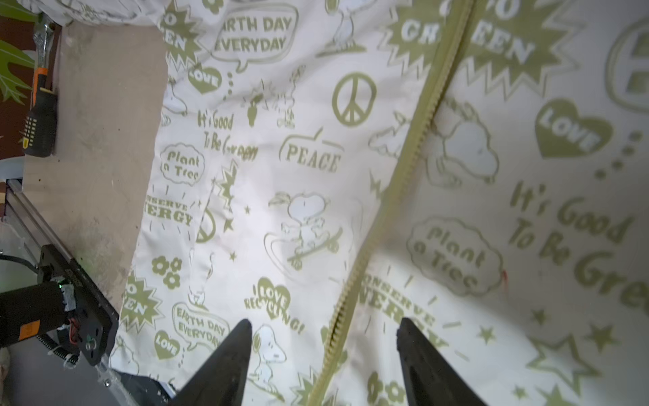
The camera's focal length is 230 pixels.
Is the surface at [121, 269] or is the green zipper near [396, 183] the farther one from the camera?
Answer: the surface at [121, 269]
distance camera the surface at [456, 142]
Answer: 12.9 centimeters
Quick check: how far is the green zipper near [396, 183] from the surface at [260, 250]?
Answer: 11.7 centimeters
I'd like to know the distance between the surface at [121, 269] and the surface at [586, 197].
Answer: 43.0 centimeters
